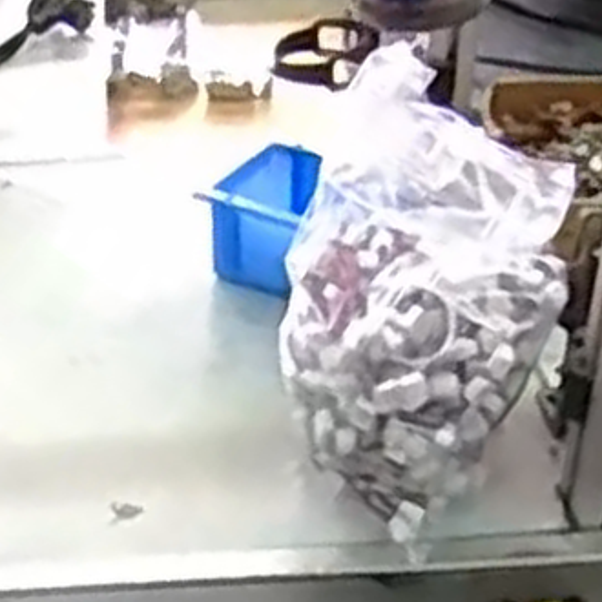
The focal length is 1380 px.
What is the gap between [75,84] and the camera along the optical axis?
1345 millimetres

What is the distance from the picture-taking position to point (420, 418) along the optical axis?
2.477ft

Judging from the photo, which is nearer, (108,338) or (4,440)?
(4,440)

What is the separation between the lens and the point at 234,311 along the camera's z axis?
1002mm

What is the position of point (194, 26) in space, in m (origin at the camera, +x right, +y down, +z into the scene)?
(-0.124, -0.314, 1.600)

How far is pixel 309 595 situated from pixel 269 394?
0.675 ft

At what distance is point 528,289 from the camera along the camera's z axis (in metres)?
0.79

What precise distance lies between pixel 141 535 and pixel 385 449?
0.490ft

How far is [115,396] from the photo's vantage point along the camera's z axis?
0.90 metres

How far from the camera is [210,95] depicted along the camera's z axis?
1.44 metres

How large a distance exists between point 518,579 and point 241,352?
0.26 m

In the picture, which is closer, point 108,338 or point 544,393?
point 544,393

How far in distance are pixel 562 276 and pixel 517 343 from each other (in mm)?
56

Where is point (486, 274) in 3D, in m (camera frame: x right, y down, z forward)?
(0.100, -0.014, 0.767)

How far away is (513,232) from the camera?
2.469 ft

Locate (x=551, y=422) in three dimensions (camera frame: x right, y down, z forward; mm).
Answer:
(151, 74, 853)

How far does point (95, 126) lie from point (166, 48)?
27.9 cm

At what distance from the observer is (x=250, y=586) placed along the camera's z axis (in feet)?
2.44

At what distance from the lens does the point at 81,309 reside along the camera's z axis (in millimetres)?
979

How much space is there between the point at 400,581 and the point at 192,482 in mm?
142
